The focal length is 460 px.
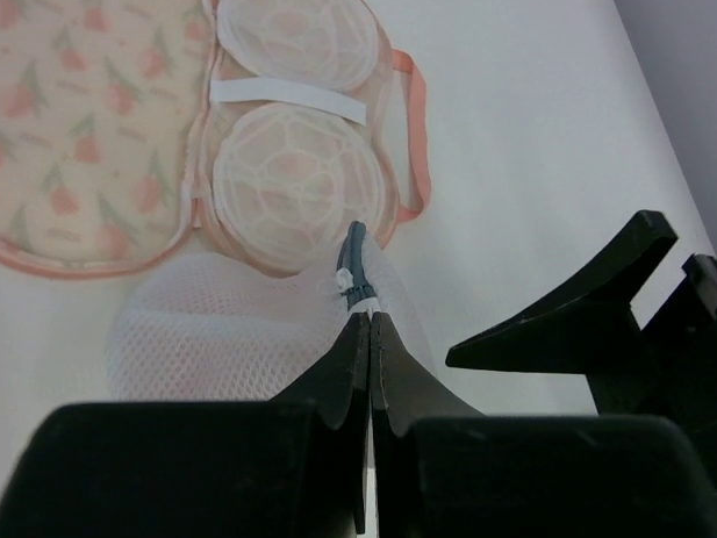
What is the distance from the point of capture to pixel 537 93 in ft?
1.792

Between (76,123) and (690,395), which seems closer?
(690,395)

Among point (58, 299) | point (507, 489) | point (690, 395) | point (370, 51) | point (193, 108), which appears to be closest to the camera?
point (507, 489)

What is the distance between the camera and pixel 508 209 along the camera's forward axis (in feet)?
1.600

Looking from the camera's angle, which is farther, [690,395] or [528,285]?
[528,285]

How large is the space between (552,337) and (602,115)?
0.478 meters

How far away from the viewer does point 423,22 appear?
0.506m

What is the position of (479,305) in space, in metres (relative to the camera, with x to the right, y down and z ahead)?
(0.120, 0.036, 0.448)

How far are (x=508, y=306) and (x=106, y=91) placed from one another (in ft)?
1.350

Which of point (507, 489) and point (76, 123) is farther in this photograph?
point (76, 123)

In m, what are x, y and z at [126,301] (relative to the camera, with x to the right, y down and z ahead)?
(-0.173, 0.024, 0.339)

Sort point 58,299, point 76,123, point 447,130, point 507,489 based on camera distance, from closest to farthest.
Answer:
point 507,489, point 58,299, point 76,123, point 447,130

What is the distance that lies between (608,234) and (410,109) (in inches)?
11.12

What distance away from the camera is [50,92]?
0.353 m

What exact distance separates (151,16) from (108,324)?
26.8 centimetres

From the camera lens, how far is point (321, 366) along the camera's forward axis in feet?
0.321

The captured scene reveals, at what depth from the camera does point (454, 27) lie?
1.710 ft

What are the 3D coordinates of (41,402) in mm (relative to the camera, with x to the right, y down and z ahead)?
(-214, 90, 308)

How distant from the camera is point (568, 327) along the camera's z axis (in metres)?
0.222

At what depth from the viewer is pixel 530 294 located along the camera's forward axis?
472 mm

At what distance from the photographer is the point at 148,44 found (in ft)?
1.275

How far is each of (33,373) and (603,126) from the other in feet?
2.148

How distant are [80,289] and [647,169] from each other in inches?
25.93
